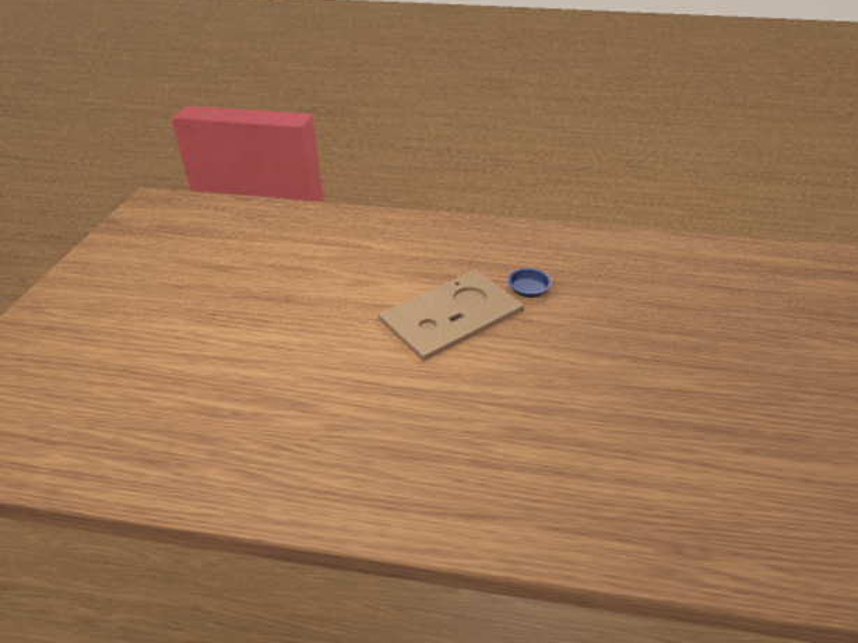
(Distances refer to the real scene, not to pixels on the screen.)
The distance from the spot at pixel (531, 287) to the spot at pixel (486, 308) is 3.5 inches.
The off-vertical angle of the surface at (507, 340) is 90 deg.
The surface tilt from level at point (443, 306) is 0 deg.
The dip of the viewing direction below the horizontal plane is 40 deg.
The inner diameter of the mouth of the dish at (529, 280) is 2.2 inches.
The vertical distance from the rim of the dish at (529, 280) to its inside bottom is 0.4 inches.
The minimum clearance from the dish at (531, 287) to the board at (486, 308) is 0.4 inches.
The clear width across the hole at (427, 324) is 0.9 inches.
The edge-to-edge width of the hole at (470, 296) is 1.8 inches.
